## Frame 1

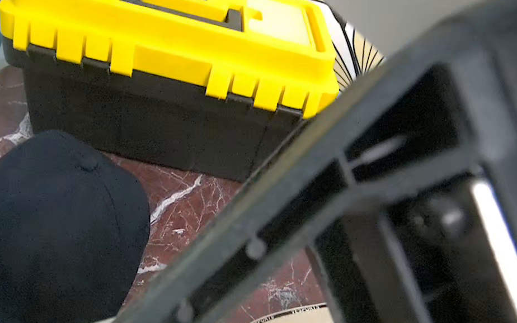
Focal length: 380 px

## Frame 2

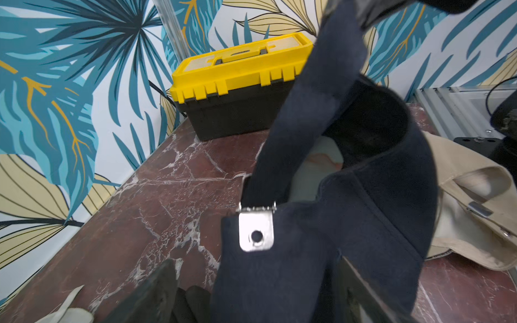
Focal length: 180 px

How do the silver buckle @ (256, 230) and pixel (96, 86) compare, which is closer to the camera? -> silver buckle @ (256, 230)
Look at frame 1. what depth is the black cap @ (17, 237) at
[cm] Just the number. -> 25.5
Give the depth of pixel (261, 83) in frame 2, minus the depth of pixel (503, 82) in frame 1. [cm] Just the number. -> 37.1
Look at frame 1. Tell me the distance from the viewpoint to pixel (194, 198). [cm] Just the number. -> 47.6
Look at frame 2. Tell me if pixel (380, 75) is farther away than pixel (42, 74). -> Yes.
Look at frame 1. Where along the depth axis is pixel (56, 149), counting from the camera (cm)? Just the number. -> 30.9
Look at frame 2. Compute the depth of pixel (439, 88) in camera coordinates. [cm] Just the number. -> 51.6
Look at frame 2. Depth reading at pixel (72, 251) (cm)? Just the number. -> 35.9
